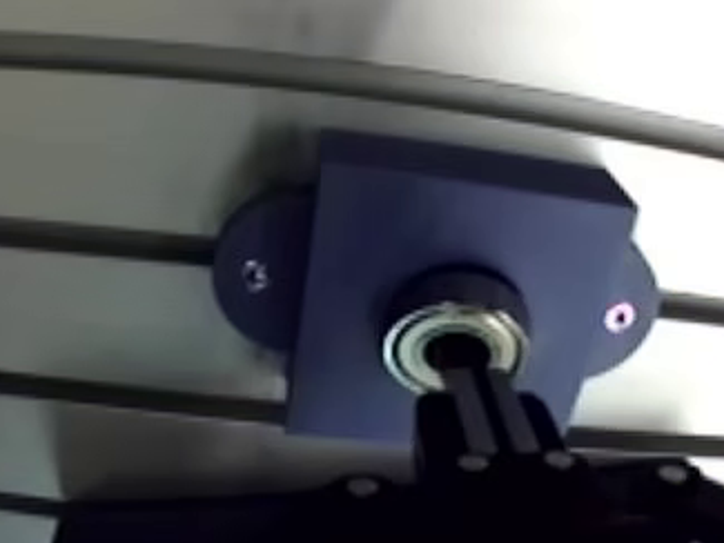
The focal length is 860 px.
Depth of the bearing seen at [422, 321] from the viewer?
Answer: Around 19.4cm.
Depth to the dark housing seen at [355, 250], please.
Answer: About 19.4cm.
What distance separates the slotted desk seen at [123, 136] from the camera?
Answer: About 20.3cm.
Checking: how far is pixel [152, 357] from my camera right now?
Answer: 23.5cm or so.
